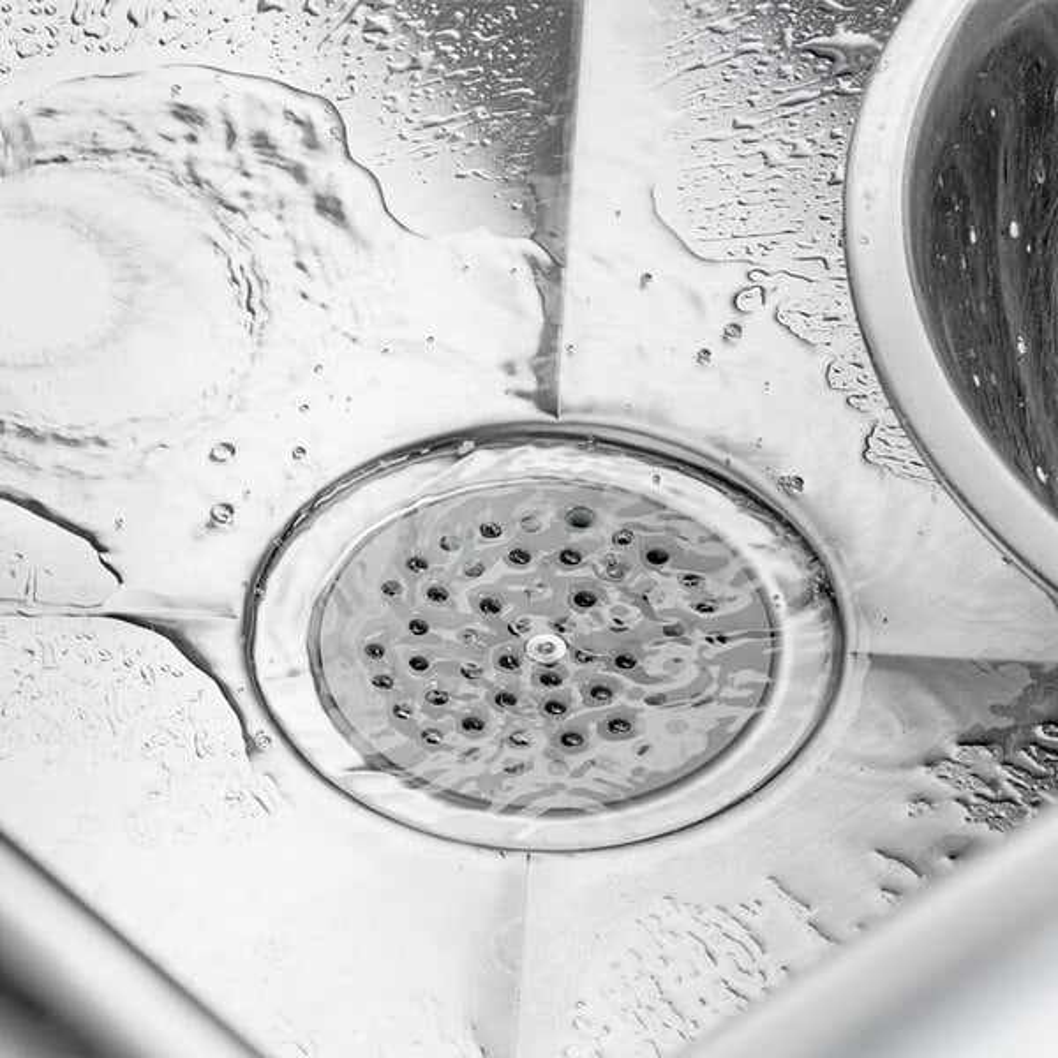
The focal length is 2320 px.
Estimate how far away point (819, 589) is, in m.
0.44
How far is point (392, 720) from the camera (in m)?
0.43
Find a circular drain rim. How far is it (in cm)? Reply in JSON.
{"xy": [505, 462], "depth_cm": 45.8}
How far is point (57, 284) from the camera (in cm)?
47.5
